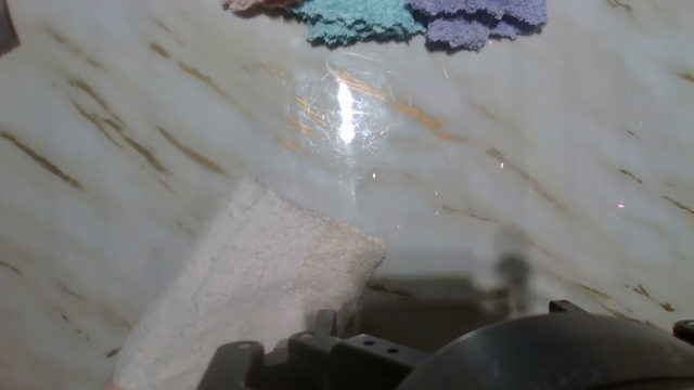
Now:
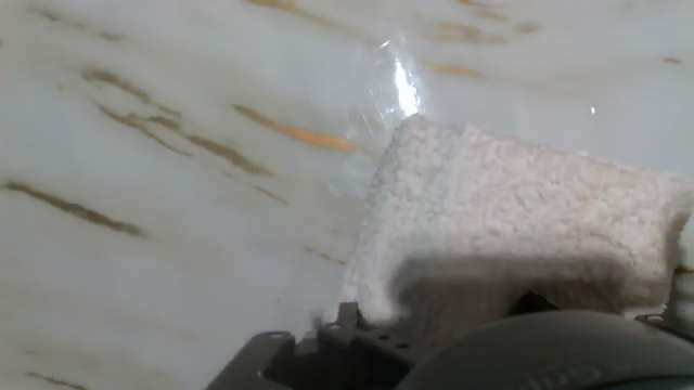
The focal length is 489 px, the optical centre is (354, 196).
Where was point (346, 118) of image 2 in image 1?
[222, 154]
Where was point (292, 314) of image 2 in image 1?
[159, 259]
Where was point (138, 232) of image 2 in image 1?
[78, 185]
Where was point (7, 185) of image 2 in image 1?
[2, 134]
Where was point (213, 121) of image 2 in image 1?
[142, 132]
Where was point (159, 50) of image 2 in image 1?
[121, 80]
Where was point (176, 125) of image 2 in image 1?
[119, 128]
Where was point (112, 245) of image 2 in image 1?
[59, 189]
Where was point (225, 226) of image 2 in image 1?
[132, 197]
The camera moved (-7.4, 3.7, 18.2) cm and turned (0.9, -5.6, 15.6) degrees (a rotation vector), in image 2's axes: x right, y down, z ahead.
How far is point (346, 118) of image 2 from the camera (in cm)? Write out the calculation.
In image 1: (222, 154)
Lens distortion: small
Without the rotation = (222, 154) rotated by (-0.9, 5.6, -15.6) degrees = (266, 192)
Parallax in x = 266 − 346 = -80 px
Pixels from centre = 266 − 354 = -88 px
Depth = (focal length × move right − pixels from centre × move ahead) ÷ parallax = (489 × (-7.4) − (-88) × 18.2) ÷ (-80) = (-3618.6 − (-1601.6)) ÷ (-80) = -2017 ÷ (-80) = 25.2 cm
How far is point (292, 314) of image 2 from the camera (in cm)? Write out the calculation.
In image 1: (159, 259)
Lens distortion: small
Without the rotation = (159, 259) rotated by (-0.9, 5.6, -15.6) degrees = (236, 307)
Parallax in x = 236 − 292 = -56 px
Pixels from centre = 236 − 354 = -118 px
Depth = (focal length × move right − pixels from centre × move ahead) ÷ parallax = (489 × (-7.4) − (-118) × 18.2) ÷ (-56) = (-3618.6 − (-2147.6)) ÷ (-56) = -1471 ÷ (-56) = 26.3 cm
